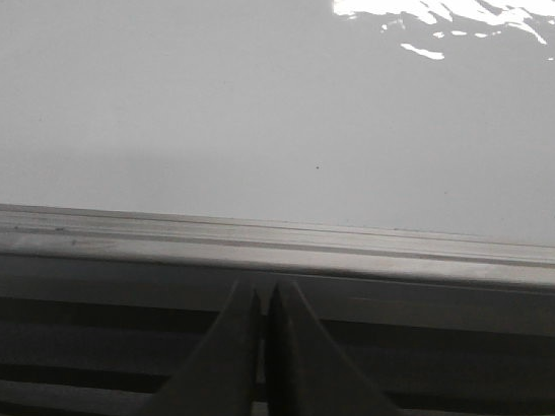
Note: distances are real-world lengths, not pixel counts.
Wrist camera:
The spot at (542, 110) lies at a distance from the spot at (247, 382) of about 18 cm.
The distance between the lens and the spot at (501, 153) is 21 cm.
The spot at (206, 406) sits 7 cm from the camera.
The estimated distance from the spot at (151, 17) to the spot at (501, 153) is 16 cm.
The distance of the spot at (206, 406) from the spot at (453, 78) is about 18 cm.
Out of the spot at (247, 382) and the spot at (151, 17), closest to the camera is the spot at (247, 382).
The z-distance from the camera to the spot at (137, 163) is 20 cm.
